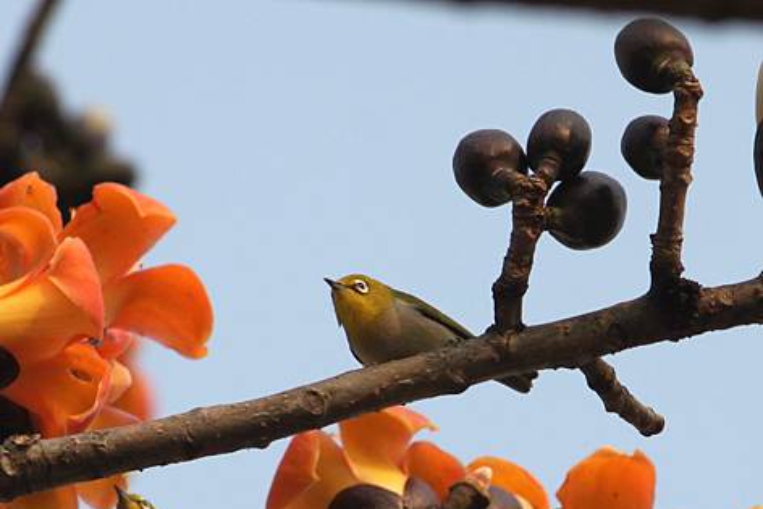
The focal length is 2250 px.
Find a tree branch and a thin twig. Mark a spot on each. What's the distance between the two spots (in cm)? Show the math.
Tree branch: at (621, 398), depth ≈ 98.9 cm
Thin twig: at (674, 188), depth ≈ 92.9 cm
Gap in the image plane ≈ 8.8 cm
Depth gap = 98.9 - 92.9 = 6.0 cm
Distance = √(gap in the image plane² + depth gap²) = √(8.8² + 6.0²) = 10.7 cm
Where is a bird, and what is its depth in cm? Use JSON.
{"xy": [396, 323], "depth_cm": 101.2}
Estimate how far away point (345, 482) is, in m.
1.18
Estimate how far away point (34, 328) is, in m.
1.05
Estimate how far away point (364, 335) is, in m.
1.03
